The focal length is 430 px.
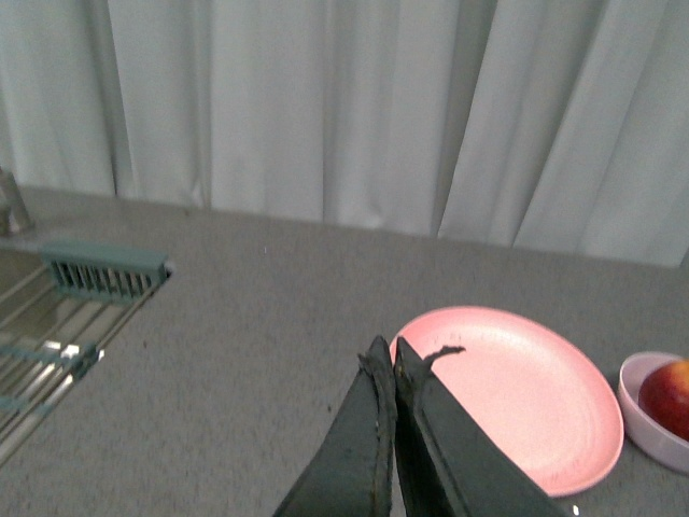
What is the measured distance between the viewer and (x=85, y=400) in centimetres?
43.1

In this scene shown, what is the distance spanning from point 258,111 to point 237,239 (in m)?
0.207

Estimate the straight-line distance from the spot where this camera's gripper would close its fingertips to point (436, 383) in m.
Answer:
0.022

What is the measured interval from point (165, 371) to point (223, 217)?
0.369 metres

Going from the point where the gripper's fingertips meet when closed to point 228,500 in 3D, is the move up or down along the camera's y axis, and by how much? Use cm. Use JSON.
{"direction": "down", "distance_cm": 17.4}

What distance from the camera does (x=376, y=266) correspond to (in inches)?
25.68

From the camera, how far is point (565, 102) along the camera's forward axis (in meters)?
0.594

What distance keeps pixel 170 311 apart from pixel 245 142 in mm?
315

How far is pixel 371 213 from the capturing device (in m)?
0.746

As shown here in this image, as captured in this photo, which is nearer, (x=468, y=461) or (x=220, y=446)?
(x=468, y=461)

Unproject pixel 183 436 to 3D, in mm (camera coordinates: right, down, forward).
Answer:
(-149, 159, 396)

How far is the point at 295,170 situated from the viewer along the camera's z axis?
2.363ft

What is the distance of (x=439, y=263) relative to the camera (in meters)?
0.669

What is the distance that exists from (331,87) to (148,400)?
0.494 metres

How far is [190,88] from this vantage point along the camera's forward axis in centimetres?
69.7

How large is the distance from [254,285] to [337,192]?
23.7 cm

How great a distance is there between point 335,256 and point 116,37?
46.6cm

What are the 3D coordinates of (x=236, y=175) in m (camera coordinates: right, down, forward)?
(-0.188, -0.157, 0.750)

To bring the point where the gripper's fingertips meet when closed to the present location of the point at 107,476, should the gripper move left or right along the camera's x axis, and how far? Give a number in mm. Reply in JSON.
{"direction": "left", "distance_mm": 212}

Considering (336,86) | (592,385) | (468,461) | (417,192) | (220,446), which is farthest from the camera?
(417,192)

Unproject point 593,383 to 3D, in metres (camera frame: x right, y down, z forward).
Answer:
(0.257, 0.122, 0.438)

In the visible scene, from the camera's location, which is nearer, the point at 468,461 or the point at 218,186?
the point at 468,461

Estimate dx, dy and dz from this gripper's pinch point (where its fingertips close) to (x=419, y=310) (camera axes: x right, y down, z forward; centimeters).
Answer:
(8.9, 4.2, 46.4)

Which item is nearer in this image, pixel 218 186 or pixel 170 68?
pixel 170 68

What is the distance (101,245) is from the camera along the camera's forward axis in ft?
2.195

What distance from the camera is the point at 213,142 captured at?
0.726 m

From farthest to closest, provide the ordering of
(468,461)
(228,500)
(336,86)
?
(336,86), (228,500), (468,461)
